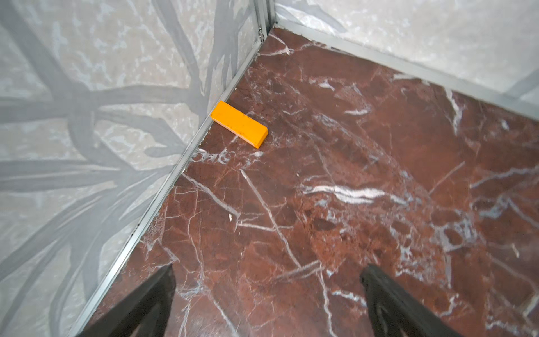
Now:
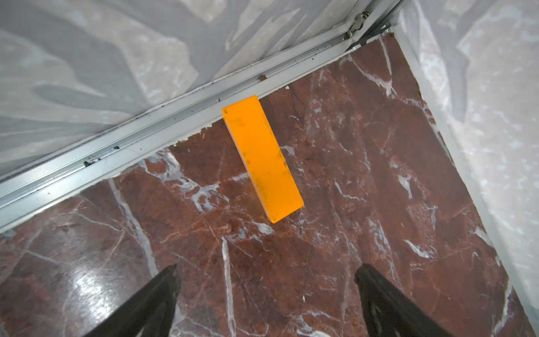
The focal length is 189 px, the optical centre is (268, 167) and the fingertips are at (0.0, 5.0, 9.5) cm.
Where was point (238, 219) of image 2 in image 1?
[243, 157]
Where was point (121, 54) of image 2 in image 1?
[164, 121]
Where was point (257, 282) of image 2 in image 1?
[267, 180]
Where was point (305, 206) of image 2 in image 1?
[273, 131]
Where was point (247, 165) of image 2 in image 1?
[232, 129]
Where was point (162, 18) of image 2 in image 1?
[171, 97]
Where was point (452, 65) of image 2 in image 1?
[316, 13]
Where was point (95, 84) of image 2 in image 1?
[161, 141]
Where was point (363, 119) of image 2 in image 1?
[281, 73]
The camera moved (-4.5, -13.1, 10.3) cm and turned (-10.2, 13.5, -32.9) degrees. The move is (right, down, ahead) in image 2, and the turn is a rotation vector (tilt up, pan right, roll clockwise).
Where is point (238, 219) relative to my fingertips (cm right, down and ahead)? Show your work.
In image 1: (243, 157)
Lens distortion: small
With the camera's turn undone = (243, 157) rotated by (10.2, -13.5, 32.9) degrees = (217, 96)
Parallax in y = 96 - 219 = -123 px
Pixels from centre = 96 - 167 = -71 px
Depth = (focal length × move down - pixels from centre × move ahead) / parallax = (189 × (-13.1) - (-71) × 10.3) / (-123) = (-2475.9 - (-731.3)) / (-123) = -1744.6 / (-123) = 14.2 cm
Right of the camera ≈ -2.2 cm
Down from the camera ≈ 3.7 cm
Offset = (right, down, depth) - fingertips = (-2.2, 3.7, 14.2) - (0.0, 5.0, 9.5) = (-2.2, -1.3, 4.7) cm
Between the fingers? no
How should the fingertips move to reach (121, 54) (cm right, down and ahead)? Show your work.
In image 1: (164, 121)
Lens distortion: small
With the camera's turn undone = (164, 121) rotated by (10.2, -13.5, 32.9) degrees = (152, -5)
Parallax in y = -5 - 54 = -59 px
Pixels from centre = -5 - 167 = -172 px
Depth = (focal length × move down - pixels from centre × move ahead) / parallax = (189 × (-13.1) - (-172) × 10.3) / (-59) = (-2475.9 - (-1771.6)) / (-59) = -704.3 / (-59) = 11.9 cm
Right of the camera ≈ -9.3 cm
Down from the camera ≈ -6.7 cm
Offset = (right, down, depth) - fingertips = (-9.3, -6.7, 11.9) - (0.0, 5.0, 9.5) = (-9.3, -11.7, 2.4) cm
Between the fingers? no
